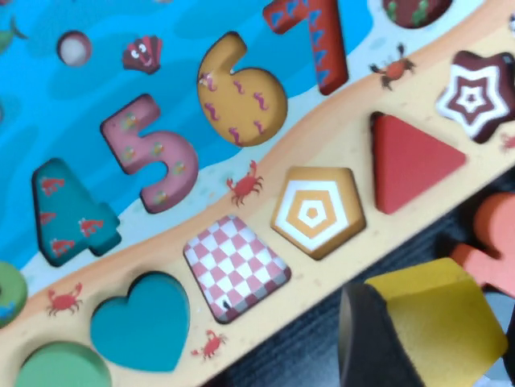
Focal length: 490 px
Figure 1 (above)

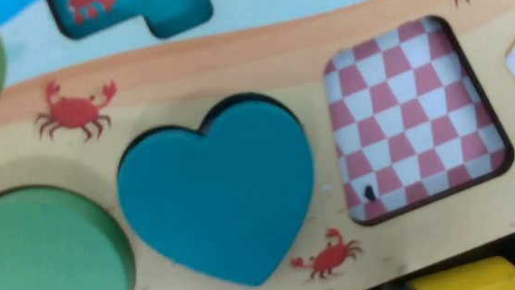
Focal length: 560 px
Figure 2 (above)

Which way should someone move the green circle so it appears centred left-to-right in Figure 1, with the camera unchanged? right
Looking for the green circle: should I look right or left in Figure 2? left
